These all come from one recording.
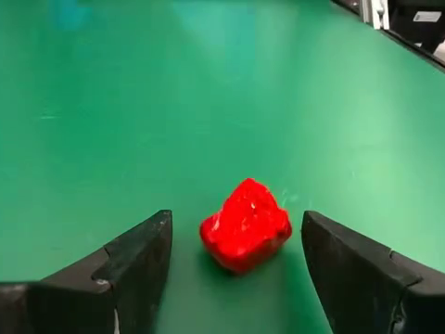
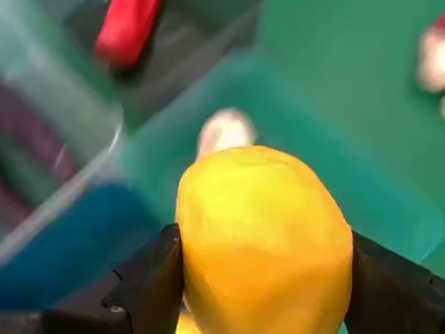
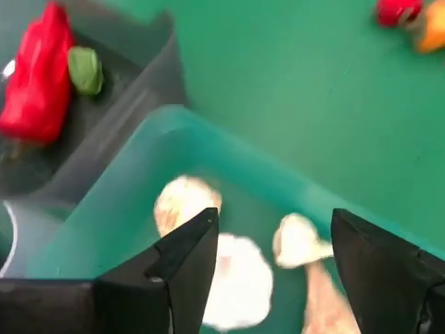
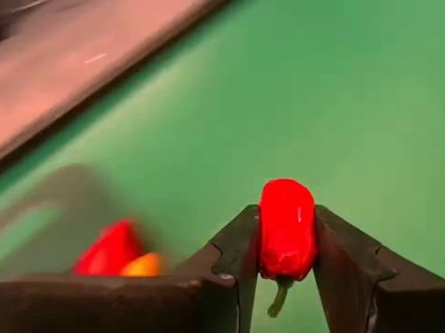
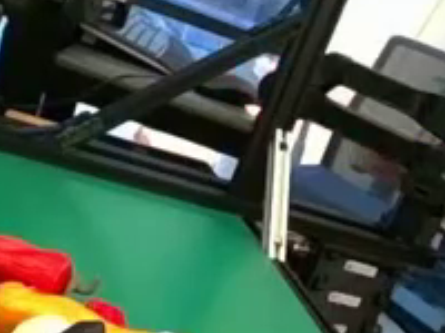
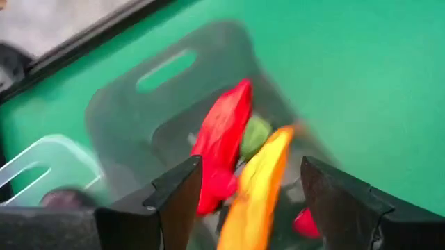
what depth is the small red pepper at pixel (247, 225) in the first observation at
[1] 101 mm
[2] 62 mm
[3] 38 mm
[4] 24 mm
[1]
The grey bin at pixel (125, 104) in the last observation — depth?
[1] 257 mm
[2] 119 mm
[1]
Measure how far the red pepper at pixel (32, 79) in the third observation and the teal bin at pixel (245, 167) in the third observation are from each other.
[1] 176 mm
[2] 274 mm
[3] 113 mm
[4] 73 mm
[1]
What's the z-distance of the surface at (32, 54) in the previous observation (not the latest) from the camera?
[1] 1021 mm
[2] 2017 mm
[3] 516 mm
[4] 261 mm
[1]
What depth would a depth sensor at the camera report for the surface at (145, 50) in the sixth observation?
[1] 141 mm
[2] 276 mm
[2]
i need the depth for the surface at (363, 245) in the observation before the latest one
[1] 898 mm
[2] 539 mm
[1]
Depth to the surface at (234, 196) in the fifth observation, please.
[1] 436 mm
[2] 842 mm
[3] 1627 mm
[2]
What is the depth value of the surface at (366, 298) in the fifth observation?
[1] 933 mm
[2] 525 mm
[1]
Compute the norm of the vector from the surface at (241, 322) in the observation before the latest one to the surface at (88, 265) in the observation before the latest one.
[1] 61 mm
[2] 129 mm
[2]
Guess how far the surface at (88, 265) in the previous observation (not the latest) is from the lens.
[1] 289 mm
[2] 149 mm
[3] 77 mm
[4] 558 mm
[4]
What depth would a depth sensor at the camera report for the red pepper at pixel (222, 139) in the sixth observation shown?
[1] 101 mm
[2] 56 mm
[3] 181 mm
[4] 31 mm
[3]
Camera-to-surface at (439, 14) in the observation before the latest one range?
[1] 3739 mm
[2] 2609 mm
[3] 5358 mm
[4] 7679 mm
[1]
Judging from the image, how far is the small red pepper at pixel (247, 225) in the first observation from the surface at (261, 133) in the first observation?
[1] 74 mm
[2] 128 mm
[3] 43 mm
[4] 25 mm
[1]
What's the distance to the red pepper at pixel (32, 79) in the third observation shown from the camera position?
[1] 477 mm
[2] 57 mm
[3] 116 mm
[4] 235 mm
[4]
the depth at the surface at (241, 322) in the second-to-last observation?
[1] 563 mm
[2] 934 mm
[1]
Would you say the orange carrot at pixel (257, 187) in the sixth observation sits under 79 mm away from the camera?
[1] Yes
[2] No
[2]
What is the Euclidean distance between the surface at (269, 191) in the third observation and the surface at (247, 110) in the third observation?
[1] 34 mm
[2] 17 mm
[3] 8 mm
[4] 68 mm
[4]
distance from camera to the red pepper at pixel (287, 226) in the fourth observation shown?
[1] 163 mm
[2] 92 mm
[2]
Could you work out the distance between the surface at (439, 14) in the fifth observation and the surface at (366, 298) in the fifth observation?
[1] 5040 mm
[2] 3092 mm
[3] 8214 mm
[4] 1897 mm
[2]
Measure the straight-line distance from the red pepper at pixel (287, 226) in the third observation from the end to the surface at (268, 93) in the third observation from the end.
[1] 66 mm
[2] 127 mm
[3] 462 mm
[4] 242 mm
[4]
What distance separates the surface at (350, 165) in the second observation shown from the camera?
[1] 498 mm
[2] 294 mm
[2]
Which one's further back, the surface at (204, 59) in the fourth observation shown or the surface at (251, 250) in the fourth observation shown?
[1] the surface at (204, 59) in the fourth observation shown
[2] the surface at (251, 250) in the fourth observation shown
[1]
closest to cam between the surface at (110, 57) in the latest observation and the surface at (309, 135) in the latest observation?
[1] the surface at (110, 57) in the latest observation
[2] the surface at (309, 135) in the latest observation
[2]
